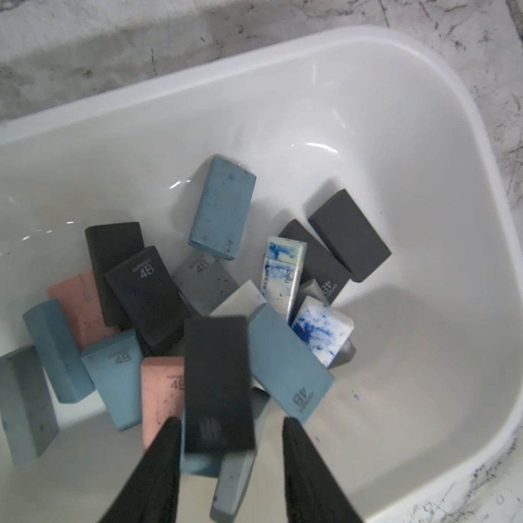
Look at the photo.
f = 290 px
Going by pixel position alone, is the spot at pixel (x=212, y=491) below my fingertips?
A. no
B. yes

B. yes

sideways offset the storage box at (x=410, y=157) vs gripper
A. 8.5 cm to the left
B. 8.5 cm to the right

B. 8.5 cm to the right

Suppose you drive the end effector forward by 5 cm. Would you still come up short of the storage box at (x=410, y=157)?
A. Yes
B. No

A. Yes

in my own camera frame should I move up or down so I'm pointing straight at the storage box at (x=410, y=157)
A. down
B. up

B. up

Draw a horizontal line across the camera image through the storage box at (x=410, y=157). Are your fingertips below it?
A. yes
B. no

A. yes

